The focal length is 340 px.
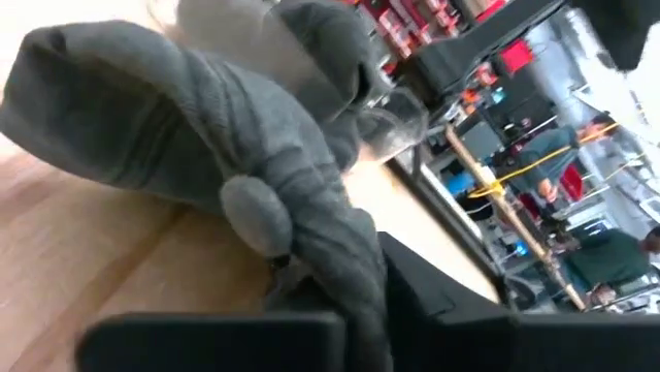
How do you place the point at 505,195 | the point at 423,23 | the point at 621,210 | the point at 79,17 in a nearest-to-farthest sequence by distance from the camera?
the point at 79,17 → the point at 423,23 → the point at 505,195 → the point at 621,210

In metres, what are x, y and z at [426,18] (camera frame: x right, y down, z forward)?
(0.536, -0.965, 1.882)

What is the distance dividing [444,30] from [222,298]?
6.742 feet

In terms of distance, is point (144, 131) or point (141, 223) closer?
point (144, 131)

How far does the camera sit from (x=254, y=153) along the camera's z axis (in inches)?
3.40

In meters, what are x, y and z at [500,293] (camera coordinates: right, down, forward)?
(0.301, 0.186, 0.591)

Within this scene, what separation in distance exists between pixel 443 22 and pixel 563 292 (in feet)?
6.812

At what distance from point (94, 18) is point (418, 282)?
0.268 metres

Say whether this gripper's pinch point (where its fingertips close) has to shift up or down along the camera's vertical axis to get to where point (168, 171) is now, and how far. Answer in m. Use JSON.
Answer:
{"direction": "up", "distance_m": 0.025}

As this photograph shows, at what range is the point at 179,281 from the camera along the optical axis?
0.167m

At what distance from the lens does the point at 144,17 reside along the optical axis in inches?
10.34

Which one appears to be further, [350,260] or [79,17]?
[79,17]

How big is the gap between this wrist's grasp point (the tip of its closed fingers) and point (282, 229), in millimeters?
39

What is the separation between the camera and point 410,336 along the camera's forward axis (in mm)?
65

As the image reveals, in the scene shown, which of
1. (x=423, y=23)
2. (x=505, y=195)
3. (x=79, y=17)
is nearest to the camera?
(x=79, y=17)

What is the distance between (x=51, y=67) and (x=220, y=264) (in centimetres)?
12.3

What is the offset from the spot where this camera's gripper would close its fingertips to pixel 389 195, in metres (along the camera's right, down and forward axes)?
(0.068, -0.009, 0.345)

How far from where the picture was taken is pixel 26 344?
11.3 cm

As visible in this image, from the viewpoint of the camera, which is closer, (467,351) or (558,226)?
(467,351)

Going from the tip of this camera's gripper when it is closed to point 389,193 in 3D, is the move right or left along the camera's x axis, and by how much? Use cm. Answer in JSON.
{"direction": "right", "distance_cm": 6.8}

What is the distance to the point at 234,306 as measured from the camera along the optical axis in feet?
0.597

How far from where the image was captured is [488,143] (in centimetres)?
215.8

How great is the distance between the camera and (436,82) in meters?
0.424

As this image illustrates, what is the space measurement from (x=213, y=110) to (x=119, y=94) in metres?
0.039

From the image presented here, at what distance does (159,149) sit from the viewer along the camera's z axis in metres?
0.115

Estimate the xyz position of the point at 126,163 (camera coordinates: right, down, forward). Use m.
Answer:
(-0.071, -0.009, 0.115)

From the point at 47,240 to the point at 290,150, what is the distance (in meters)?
0.117
